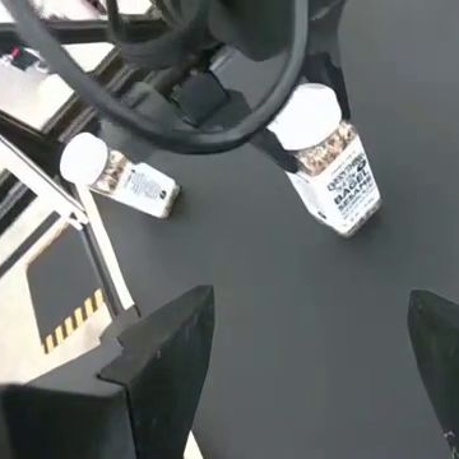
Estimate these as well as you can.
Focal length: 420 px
left or right: which way does the white-lidded jar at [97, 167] go to reach the white lid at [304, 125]?
Answer: right
To end up at the white lid, does the white-lidded jar have to move farther from the camera or closer to it?
Answer: closer
With this view, which vertical direction should the gripper go to line up with the white lid?
Answer: up
